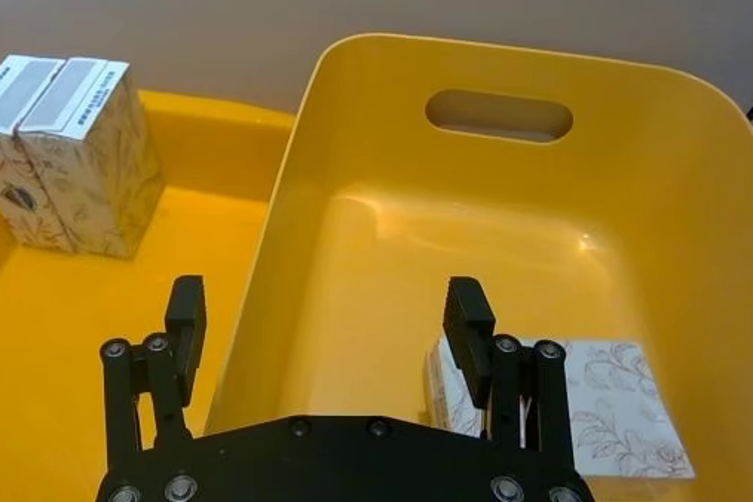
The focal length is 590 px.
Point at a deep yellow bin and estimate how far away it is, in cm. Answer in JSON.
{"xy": [609, 229], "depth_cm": 34.9}
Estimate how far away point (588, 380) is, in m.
0.265
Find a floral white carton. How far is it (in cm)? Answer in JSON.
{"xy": [85, 134], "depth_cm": 27.3}
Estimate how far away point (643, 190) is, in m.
0.324
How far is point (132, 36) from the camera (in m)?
0.355
